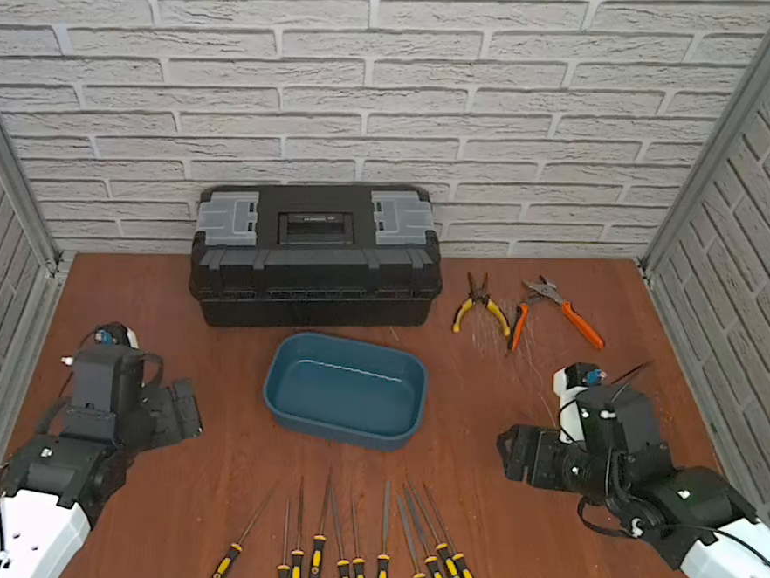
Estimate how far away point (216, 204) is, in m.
1.067
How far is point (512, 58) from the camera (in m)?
0.960
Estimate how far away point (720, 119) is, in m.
1.023
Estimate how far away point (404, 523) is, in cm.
89.9
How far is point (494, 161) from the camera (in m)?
1.107
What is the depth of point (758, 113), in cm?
98.0
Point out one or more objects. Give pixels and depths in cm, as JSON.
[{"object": "file tool two", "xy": [284, 571], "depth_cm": 85.0}, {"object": "black plastic toolbox", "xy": [264, 255], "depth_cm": 99.5}, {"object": "file tool three", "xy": [297, 555], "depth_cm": 86.9}, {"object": "orange handled pliers", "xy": [541, 288], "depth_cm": 118.0}, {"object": "yellow handled pliers", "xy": [473, 298], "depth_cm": 116.1}, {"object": "file tool four", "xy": [320, 538], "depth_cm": 88.1}]
